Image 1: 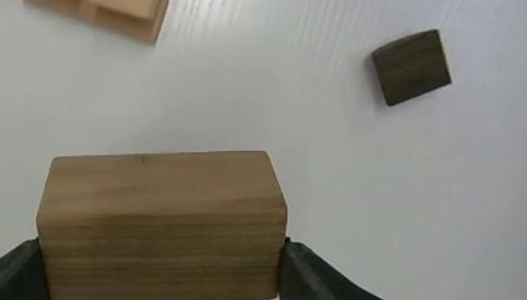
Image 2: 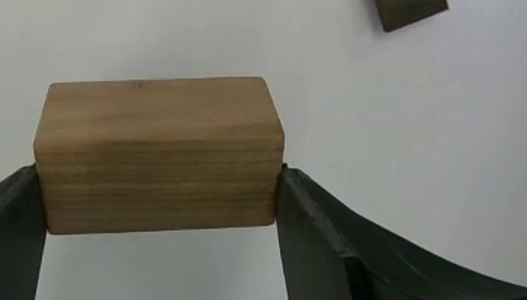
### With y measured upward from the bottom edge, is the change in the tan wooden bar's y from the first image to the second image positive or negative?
positive

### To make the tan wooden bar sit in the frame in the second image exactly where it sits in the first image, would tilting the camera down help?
no

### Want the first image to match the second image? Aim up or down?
down

